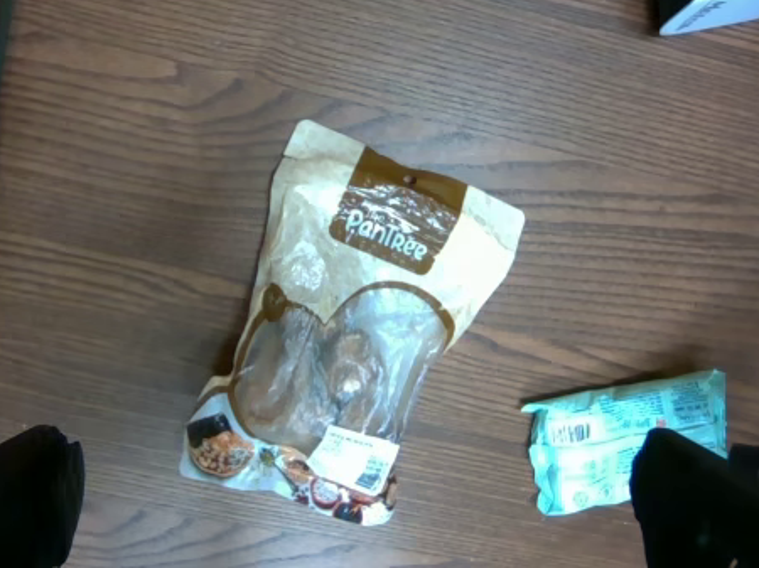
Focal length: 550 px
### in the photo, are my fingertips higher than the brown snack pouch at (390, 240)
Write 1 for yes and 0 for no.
0

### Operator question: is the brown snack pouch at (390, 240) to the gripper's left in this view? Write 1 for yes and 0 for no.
0

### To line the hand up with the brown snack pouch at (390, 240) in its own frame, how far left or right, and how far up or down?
right by 0.032 m, down by 0.060 m

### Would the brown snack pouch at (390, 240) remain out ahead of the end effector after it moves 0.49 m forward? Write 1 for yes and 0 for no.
0

